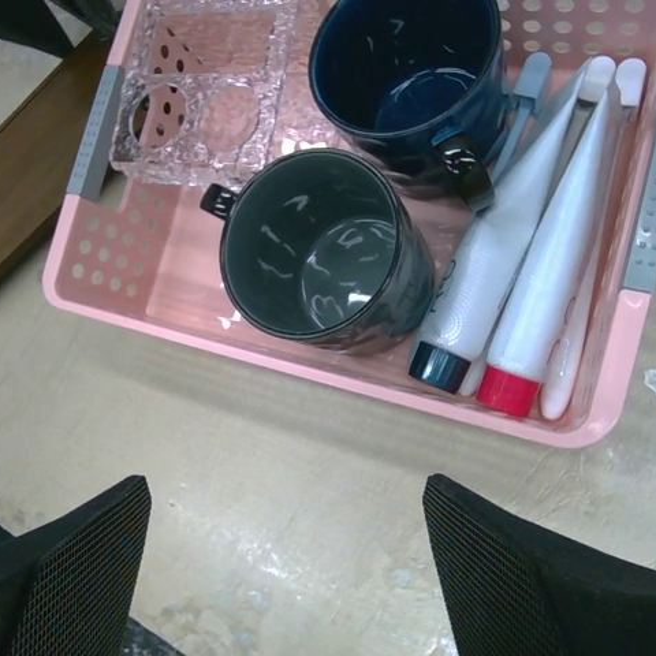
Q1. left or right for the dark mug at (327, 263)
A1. From what I can see, right.

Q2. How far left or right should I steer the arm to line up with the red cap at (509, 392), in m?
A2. For the red cap at (509, 392): 0.106 m right.

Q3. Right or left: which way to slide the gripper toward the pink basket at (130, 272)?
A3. I'd say left.

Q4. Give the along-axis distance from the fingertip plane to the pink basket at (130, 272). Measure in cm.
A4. Approximately 22.8 cm.

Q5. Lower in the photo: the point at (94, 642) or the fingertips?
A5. The point at (94, 642) is lower in the photo.

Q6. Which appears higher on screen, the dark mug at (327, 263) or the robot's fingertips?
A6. The dark mug at (327, 263) is higher in the picture.

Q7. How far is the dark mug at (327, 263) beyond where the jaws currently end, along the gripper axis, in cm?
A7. 20.1 cm more.

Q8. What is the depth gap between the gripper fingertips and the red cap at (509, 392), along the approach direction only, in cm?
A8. 10.7 cm forward.

